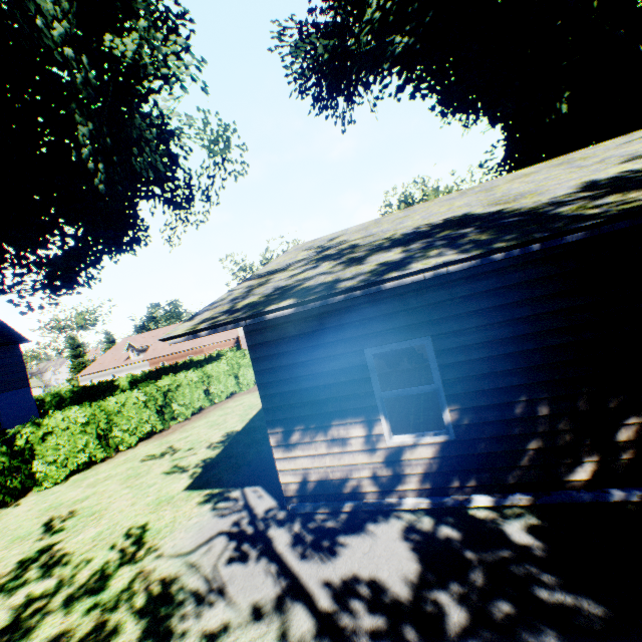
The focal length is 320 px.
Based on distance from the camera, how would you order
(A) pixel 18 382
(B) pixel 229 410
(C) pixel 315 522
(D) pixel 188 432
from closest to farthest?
(C) pixel 315 522, (D) pixel 188 432, (B) pixel 229 410, (A) pixel 18 382

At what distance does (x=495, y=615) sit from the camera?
3.24m

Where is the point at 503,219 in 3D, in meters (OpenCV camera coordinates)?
(2.47, -1.38, 4.35)

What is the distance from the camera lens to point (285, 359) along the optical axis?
561cm

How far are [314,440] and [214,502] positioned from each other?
3.20 meters

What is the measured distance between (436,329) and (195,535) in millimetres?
5670

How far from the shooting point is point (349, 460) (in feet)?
17.7

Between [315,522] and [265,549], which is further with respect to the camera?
[315,522]

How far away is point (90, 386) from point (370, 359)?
37.0m

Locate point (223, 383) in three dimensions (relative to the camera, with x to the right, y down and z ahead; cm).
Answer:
(-557, 357, 1830)

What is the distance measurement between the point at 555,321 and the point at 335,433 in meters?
3.65

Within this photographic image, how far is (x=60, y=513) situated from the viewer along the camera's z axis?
838cm

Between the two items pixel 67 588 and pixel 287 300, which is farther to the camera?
pixel 67 588

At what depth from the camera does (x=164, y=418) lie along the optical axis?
51.8 ft

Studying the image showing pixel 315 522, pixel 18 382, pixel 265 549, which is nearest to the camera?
pixel 265 549

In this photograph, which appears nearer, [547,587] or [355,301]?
[547,587]

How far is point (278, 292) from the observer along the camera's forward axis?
492 centimetres

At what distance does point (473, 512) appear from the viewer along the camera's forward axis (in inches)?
187

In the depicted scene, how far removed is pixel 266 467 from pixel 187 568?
3.09m

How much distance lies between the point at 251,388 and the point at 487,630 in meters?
18.4

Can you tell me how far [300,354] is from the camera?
5.51 meters

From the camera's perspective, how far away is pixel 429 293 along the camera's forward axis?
4781mm

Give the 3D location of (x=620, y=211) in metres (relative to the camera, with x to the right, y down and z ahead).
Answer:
(2.84, -1.04, 3.05)
